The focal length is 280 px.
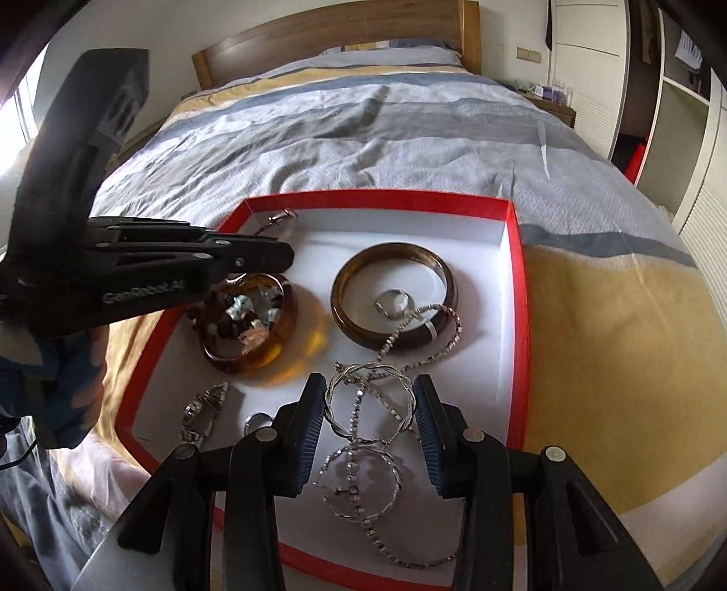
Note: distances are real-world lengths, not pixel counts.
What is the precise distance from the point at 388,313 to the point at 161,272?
0.389ft

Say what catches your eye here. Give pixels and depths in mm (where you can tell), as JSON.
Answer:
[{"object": "red box", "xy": [516, 282], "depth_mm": 127}, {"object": "twisted silver bangle", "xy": [364, 369]}, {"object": "thin chain", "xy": [427, 359]}, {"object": "small ring", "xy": [393, 303]}, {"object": "amber bangle", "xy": [266, 350]}]

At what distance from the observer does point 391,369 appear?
0.141 m

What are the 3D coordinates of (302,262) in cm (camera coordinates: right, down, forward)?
(-4.8, -3.4, 19.6)

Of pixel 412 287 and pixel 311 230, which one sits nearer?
pixel 412 287

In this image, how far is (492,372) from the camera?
134mm

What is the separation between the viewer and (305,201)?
19.5 centimetres

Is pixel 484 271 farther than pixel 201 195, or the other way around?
pixel 201 195

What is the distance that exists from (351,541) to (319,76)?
4.748 feet

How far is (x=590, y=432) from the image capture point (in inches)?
3.86

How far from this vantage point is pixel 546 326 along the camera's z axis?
135 millimetres

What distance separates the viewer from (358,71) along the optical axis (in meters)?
0.910

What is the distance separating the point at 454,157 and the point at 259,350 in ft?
0.844

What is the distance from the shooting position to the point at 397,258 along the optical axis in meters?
0.185

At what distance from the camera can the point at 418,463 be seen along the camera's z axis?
0.116 meters

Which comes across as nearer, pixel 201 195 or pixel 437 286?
pixel 437 286

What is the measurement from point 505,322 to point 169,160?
779 mm

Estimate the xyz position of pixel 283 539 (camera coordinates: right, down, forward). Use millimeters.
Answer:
(-42, 112, 98)
